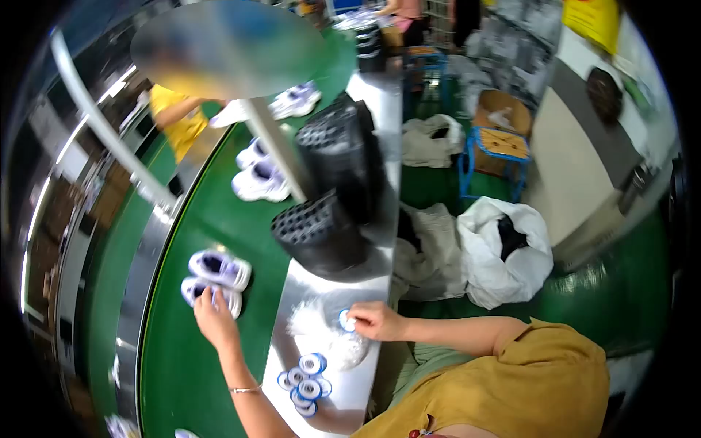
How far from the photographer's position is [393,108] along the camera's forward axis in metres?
0.75

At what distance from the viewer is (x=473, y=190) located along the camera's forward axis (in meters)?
1.25

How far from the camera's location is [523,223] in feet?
2.83

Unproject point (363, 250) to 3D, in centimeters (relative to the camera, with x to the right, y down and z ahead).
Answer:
(3.8, 9.1, 48.9)

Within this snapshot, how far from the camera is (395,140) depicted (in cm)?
66.0

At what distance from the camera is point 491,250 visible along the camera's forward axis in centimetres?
84.6

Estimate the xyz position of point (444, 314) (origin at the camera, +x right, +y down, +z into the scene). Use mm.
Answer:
(518, 561, 1010)

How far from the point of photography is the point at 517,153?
33.95 inches

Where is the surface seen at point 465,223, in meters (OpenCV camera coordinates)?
(0.594, 0.074, 1.007)

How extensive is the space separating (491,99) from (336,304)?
1510 millimetres

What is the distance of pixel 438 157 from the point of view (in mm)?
1366

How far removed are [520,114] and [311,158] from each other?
1583mm

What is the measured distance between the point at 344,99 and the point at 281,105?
0.53 metres

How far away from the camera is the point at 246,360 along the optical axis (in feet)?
1.32

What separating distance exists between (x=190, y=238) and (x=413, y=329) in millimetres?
746

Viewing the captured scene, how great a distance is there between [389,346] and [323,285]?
0.22m

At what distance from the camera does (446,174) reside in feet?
4.62
